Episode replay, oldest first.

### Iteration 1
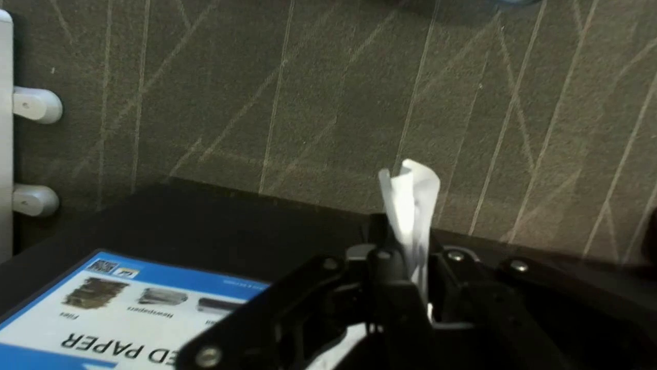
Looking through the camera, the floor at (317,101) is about 33.7 inches away.
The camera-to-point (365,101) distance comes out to 33.7 inches.
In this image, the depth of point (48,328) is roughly 13.6 inches.
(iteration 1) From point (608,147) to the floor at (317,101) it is 27.0 inches.
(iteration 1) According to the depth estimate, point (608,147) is 34.8 inches from the camera.

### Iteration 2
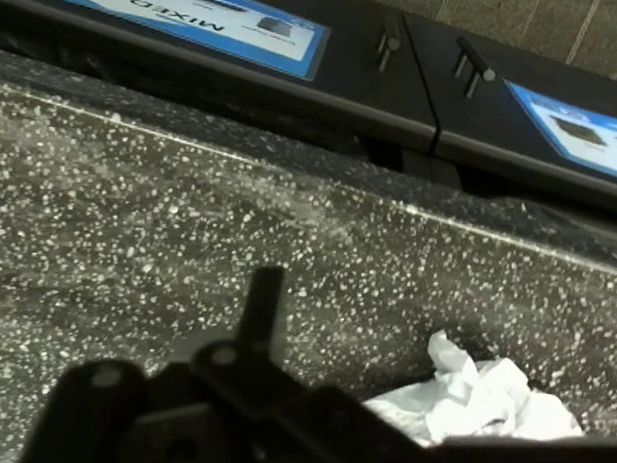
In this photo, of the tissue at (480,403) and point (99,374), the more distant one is the tissue at (480,403).
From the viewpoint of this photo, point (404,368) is 12.0 inches away.
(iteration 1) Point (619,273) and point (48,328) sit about 43.4 inches from each other.

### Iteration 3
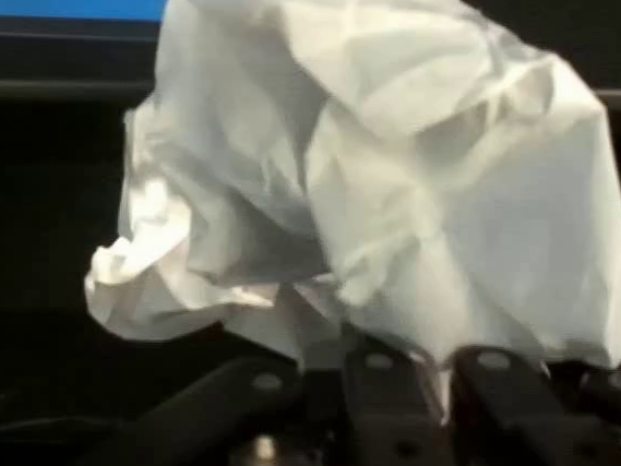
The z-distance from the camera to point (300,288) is 5.7 inches.
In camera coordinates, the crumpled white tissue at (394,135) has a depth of 5.1 inches.
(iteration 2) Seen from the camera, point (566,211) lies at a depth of 17.2 inches.
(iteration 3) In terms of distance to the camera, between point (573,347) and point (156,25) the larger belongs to point (156,25).
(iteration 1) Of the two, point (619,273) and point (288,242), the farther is point (619,273).
